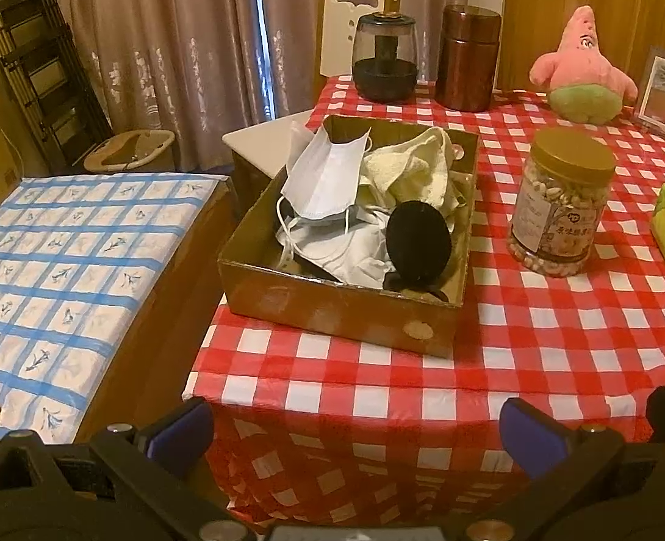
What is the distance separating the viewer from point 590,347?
0.377 meters

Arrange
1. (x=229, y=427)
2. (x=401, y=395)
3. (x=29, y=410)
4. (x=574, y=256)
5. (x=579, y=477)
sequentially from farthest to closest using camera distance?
(x=29, y=410)
(x=574, y=256)
(x=229, y=427)
(x=401, y=395)
(x=579, y=477)

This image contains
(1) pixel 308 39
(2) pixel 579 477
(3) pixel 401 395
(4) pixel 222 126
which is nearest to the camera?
(2) pixel 579 477

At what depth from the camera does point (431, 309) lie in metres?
0.349

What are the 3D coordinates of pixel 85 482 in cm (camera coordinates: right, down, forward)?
(-5.5, 4.5, 8.1)

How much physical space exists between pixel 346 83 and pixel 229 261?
0.636m

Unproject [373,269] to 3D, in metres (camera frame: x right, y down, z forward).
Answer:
(0.038, -0.001, 0.416)

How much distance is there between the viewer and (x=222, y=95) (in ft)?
6.174

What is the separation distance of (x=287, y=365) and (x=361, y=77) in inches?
23.96

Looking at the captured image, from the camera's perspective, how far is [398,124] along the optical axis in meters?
0.598

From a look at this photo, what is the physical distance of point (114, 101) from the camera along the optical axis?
1.985 m

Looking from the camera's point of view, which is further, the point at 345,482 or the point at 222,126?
the point at 222,126

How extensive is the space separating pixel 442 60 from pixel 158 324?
77.9 centimetres

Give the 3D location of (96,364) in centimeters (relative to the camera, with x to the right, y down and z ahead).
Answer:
(-42.9, 16.5, 73.3)

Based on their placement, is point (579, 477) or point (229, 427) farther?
point (229, 427)

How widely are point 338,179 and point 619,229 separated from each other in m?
0.367

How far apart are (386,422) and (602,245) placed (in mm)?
357

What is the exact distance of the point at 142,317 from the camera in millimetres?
857

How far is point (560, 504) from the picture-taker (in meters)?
0.060

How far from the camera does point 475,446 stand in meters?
0.336

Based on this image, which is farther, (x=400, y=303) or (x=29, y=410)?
(x=29, y=410)

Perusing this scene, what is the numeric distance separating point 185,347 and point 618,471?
42.18 inches

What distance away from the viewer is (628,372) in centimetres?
34.7
